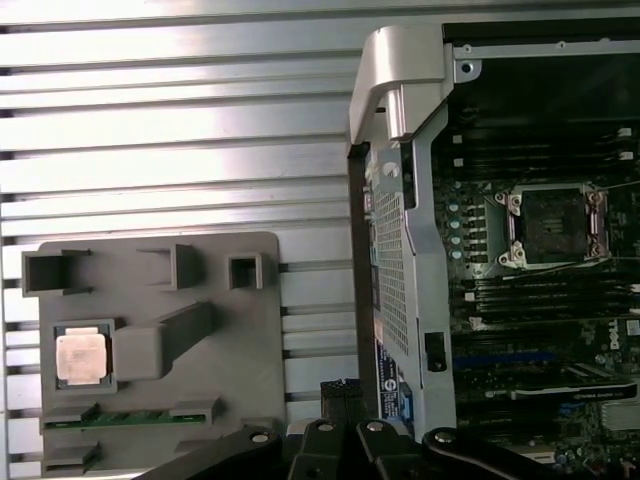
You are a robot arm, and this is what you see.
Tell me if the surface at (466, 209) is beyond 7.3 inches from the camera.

Yes

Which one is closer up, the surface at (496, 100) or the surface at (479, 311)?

The surface at (496, 100)

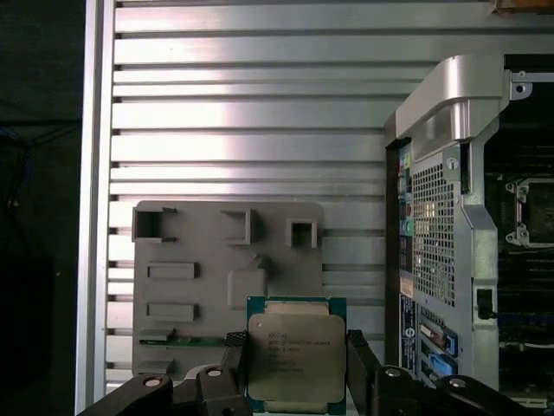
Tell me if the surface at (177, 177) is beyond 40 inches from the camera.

No

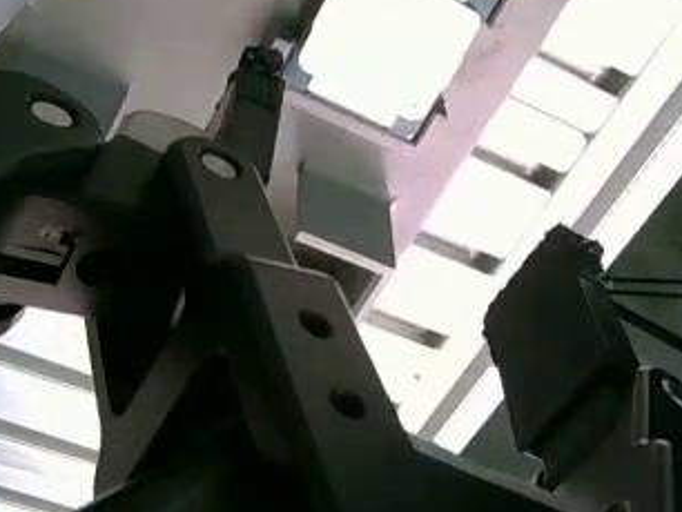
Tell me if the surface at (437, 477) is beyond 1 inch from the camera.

Yes

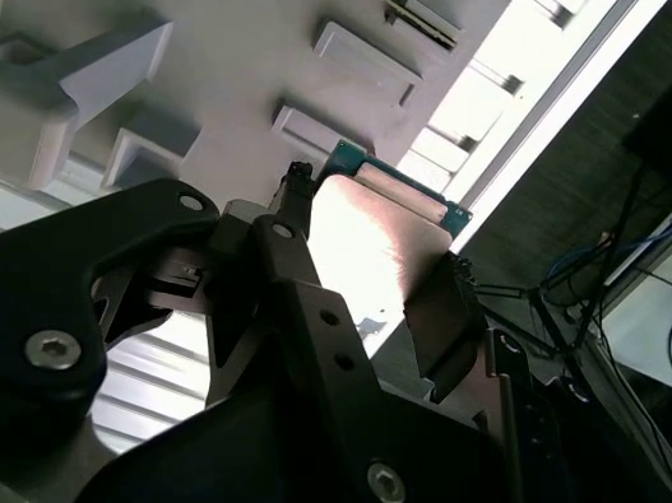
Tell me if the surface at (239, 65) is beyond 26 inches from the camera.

No

